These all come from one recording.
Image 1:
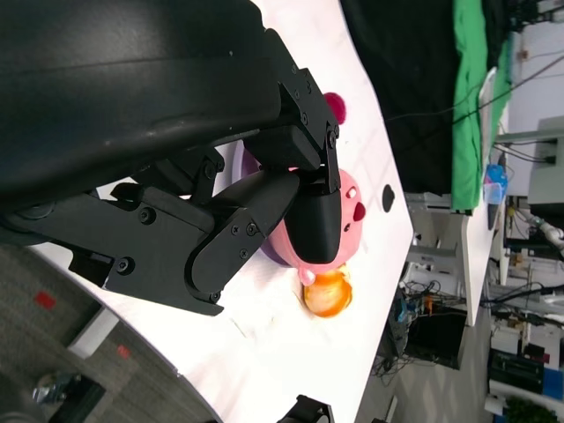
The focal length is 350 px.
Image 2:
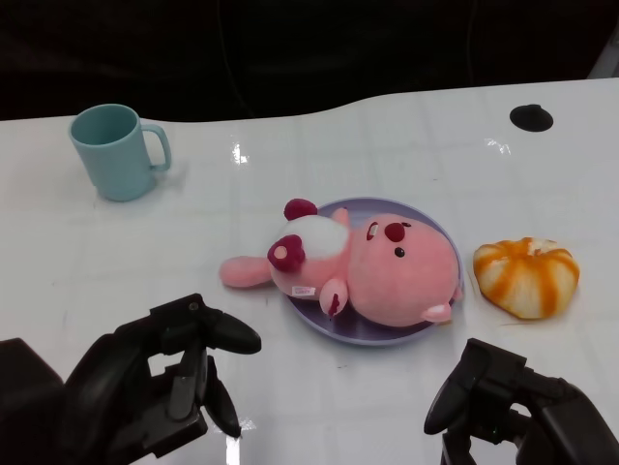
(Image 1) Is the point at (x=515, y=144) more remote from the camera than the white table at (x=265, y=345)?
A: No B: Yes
B
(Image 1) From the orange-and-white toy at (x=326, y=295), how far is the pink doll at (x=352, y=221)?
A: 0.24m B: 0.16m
B
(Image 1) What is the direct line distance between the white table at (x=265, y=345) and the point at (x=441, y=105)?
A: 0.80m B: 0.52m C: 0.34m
A
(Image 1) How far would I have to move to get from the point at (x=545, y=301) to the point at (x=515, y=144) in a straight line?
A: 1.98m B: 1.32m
B
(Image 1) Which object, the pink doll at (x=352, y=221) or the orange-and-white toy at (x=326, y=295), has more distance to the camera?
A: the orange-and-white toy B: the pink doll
A
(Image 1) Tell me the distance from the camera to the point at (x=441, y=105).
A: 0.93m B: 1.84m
A
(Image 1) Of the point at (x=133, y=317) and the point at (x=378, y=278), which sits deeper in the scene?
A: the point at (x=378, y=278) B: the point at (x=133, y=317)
A
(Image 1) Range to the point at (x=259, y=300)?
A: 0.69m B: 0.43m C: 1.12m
B
